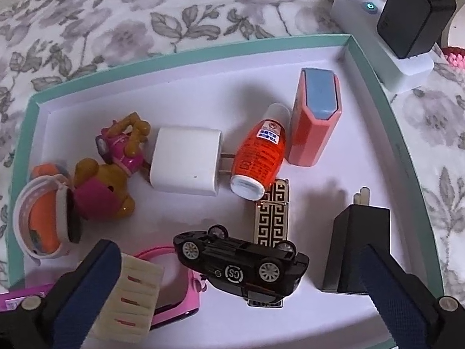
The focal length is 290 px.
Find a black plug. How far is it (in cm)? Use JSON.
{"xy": [418, 10], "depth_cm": 15.8}
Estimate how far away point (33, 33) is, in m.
0.295
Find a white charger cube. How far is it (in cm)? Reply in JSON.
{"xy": [186, 155], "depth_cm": 17.8}
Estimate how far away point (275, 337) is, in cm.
15.7
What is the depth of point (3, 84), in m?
0.261
